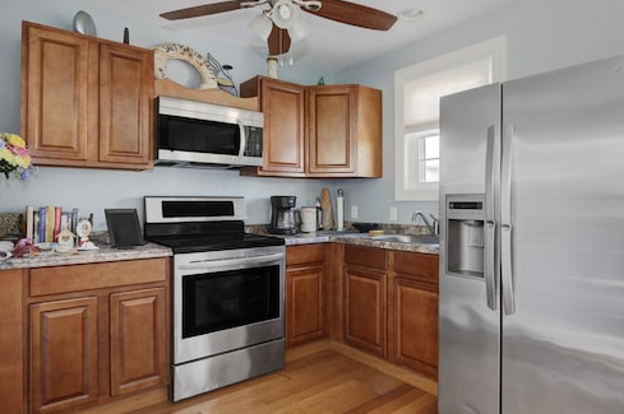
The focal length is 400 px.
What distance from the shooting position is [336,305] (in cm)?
324

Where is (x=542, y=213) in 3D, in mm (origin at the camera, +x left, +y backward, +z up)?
(-1000, -1765, -27)

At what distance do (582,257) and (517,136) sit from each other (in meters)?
0.58

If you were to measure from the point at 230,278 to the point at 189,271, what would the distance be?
31cm

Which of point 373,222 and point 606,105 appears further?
point 373,222

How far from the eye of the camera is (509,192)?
1.85 metres

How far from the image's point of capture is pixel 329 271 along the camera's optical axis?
128 inches

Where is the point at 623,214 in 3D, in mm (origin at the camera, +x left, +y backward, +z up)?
(-1180, -1553, -29)

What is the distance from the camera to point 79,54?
239cm

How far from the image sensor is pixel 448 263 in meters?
2.15

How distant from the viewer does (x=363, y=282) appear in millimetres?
3009

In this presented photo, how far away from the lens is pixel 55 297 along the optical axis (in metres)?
2.03

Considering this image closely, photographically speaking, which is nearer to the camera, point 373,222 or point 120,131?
point 120,131

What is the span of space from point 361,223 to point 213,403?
2.05 meters

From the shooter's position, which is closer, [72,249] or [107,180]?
[72,249]

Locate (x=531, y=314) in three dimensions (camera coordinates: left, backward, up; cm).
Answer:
(-97, -180, -47)

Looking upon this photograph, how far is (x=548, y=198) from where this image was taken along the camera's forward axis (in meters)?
1.75

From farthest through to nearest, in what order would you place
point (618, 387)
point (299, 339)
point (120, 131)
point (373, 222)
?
point (373, 222) > point (299, 339) > point (120, 131) > point (618, 387)

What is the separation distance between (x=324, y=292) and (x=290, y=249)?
506 mm

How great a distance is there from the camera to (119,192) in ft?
9.30

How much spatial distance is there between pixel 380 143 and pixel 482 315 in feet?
6.74

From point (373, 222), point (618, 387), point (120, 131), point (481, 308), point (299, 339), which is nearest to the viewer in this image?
point (618, 387)

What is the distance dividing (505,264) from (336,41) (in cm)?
234
